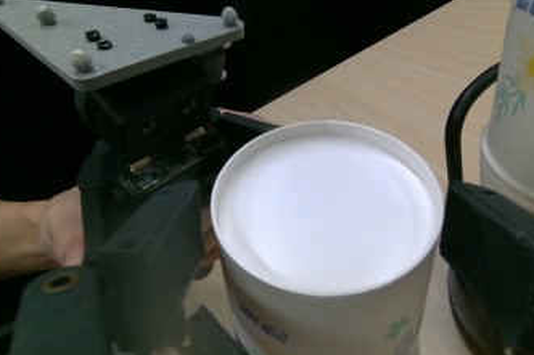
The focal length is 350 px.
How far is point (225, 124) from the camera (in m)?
0.169
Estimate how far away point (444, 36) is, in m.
0.450
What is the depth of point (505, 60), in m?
0.114
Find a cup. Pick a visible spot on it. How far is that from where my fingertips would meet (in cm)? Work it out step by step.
Where the fingertips would meet: at (318, 199), depth ≈ 11.2 cm
Cup: at (327, 199), depth ≈ 8.0 cm
Ahead = object depth − fingertip depth = 8.0 − 11.2 = -3.2 cm
Right of the fingertips ≈ 0.0 cm
Down from the fingertips ≈ -0.2 cm
Total distance = √(ahead² + right² + down²) = √((-3.2)² + 0.0² + (-0.2)²) = 3.2 cm
